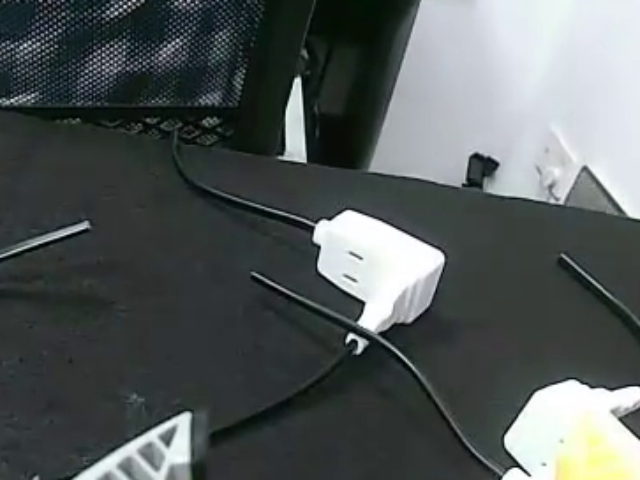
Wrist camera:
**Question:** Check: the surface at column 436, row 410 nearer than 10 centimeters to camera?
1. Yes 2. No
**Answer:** 2. No

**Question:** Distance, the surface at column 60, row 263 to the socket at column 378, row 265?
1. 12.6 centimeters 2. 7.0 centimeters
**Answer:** 1. 12.6 centimeters

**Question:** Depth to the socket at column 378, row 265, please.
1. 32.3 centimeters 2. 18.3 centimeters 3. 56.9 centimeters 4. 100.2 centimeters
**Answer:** 1. 32.3 centimeters

